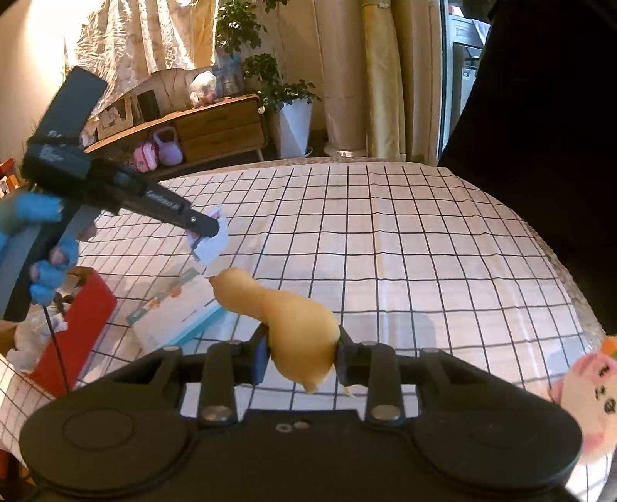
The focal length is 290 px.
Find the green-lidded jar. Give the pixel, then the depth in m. no green-lidded jar in this image
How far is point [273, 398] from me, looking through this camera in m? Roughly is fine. approximately 0.24 m
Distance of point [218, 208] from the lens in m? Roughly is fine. approximately 0.50 m
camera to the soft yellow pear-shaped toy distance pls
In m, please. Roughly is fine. approximately 0.12 m
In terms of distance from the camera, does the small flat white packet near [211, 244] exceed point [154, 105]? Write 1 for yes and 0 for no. 0
